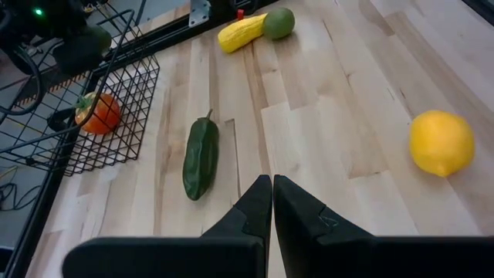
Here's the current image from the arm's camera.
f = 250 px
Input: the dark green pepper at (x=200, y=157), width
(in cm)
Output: Approx. 4.5 cm
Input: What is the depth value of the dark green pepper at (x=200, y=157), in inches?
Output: Approx. 13.3 in
